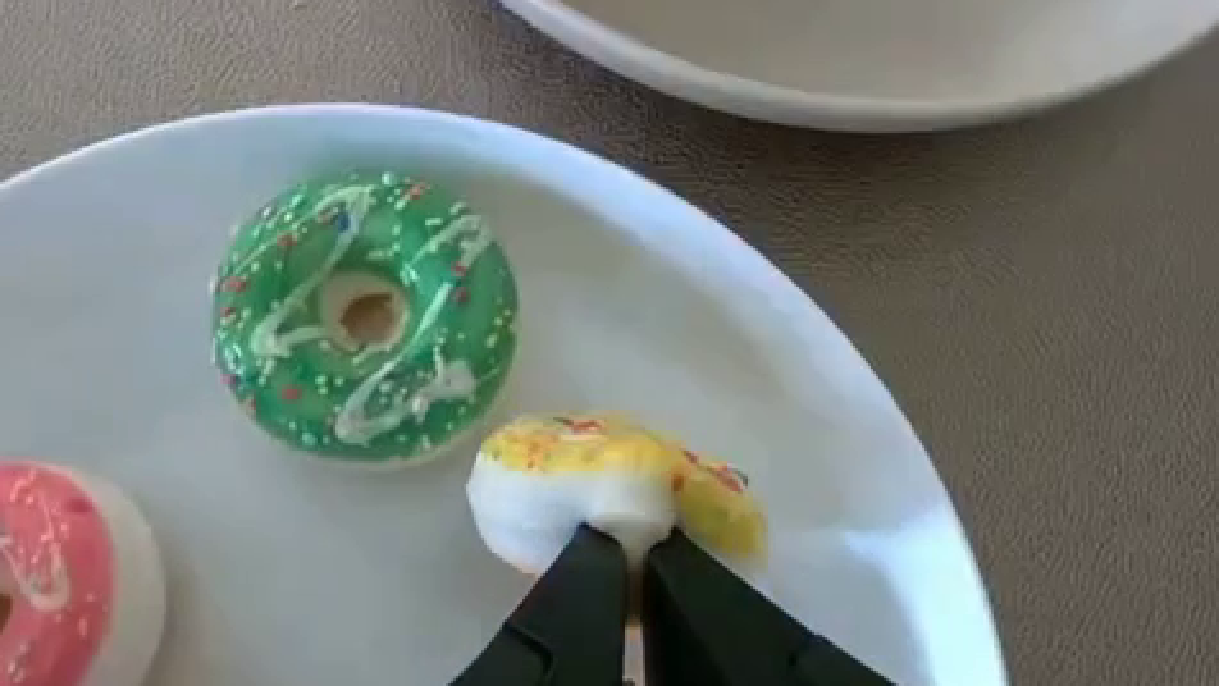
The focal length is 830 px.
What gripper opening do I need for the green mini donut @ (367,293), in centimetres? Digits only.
4.6
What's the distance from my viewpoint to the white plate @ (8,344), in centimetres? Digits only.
13.2
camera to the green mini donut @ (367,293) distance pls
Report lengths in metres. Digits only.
0.131
